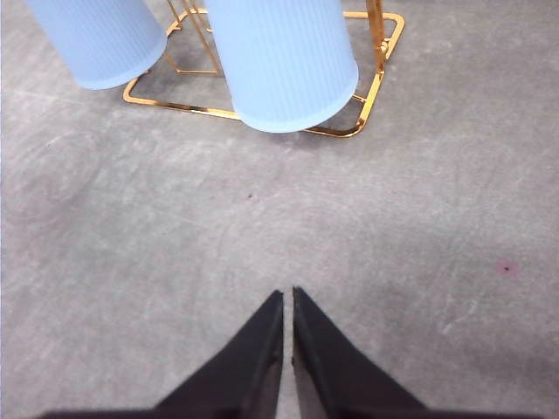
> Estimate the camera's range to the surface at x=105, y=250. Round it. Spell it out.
Eleven inches.
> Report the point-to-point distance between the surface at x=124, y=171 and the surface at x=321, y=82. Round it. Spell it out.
Seven inches.
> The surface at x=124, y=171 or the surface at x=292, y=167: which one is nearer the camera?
The surface at x=292, y=167.
